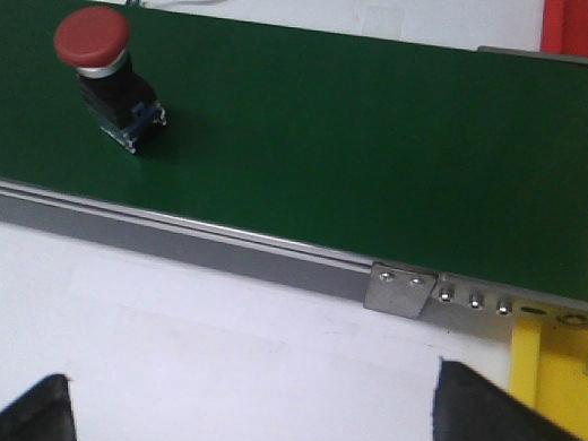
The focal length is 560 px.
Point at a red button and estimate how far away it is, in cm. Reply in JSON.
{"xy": [92, 36], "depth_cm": 27.1}
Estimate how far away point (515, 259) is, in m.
0.284
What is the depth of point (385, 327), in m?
0.348
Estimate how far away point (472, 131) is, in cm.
31.7
